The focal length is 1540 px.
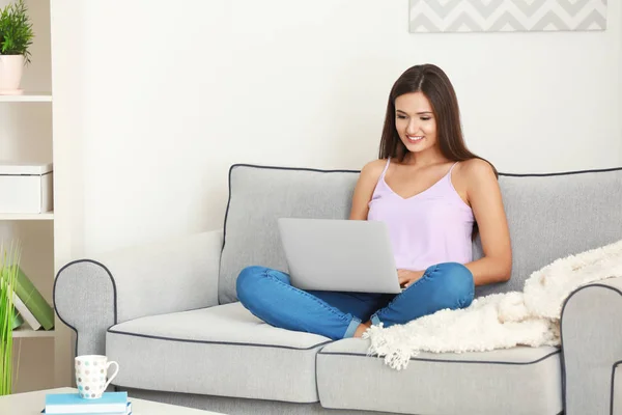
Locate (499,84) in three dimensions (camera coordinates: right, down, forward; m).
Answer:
(0.64, -0.42, 5.27)

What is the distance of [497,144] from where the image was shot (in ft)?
17.4

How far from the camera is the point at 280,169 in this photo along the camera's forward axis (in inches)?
194

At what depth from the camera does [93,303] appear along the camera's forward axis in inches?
164

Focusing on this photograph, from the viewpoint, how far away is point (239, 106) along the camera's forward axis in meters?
5.62

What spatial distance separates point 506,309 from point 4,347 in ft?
4.94

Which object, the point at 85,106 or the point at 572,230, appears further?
the point at 85,106

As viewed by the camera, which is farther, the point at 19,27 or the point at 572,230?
the point at 19,27

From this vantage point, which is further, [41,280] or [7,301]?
[41,280]

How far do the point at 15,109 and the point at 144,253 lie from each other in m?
1.48

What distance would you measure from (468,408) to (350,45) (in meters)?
2.19

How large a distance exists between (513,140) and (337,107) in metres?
0.65

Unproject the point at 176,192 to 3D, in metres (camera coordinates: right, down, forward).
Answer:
(-0.50, -0.06, 5.74)

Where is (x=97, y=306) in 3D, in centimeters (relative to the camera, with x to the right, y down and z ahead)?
(-57, 27, 416)

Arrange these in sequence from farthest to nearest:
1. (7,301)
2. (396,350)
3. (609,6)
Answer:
(609,6) → (7,301) → (396,350)

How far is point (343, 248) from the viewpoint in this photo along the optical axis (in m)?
3.87

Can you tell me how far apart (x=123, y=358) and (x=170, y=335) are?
152 mm

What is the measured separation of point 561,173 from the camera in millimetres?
4459

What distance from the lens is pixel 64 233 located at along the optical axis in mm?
5187

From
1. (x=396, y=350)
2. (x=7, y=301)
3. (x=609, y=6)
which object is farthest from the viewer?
(x=609, y=6)

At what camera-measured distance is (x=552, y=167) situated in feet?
17.2

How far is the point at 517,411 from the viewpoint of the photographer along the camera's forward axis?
3447 mm

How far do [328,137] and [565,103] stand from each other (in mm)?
864
